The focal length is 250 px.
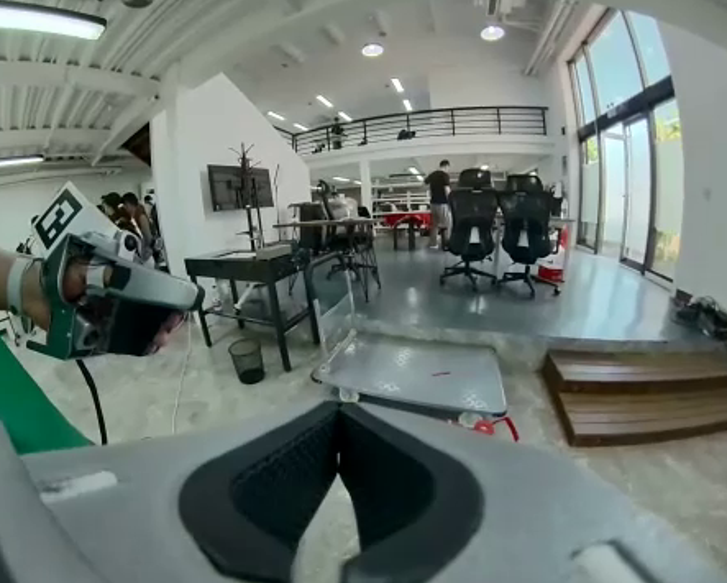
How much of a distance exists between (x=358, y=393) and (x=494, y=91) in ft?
26.909

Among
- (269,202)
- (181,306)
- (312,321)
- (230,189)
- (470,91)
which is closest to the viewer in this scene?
(181,306)

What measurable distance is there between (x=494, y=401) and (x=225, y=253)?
87.87 inches

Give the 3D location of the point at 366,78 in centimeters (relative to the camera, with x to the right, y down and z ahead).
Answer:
(23.7, -634.4, 596.0)

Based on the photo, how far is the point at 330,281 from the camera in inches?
118.32

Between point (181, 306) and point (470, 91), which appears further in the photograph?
point (470, 91)

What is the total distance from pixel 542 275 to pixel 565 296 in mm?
649

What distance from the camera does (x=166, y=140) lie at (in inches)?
90.37

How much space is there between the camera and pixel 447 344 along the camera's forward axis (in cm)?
176.3

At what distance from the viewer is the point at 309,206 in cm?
438.8

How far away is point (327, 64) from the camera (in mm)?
5568

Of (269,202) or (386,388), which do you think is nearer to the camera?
(386,388)

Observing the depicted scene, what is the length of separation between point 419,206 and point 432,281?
5.160 m

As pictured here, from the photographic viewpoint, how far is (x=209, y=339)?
2.051 m

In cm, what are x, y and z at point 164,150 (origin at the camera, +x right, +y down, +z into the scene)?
(-252.2, -181.3, 230.9)

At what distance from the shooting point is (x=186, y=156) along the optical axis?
2.006m

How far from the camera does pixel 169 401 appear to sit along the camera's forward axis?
135.2cm

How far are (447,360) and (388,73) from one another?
8.003 m

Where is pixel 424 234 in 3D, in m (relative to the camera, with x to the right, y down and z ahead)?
(1.494, -1.389, 5.907)

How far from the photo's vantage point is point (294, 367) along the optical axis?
1.845 m

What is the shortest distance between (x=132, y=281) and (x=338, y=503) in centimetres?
118.2

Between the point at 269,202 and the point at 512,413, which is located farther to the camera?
the point at 269,202

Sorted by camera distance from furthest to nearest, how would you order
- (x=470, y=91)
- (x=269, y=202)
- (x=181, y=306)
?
(x=470, y=91) → (x=269, y=202) → (x=181, y=306)
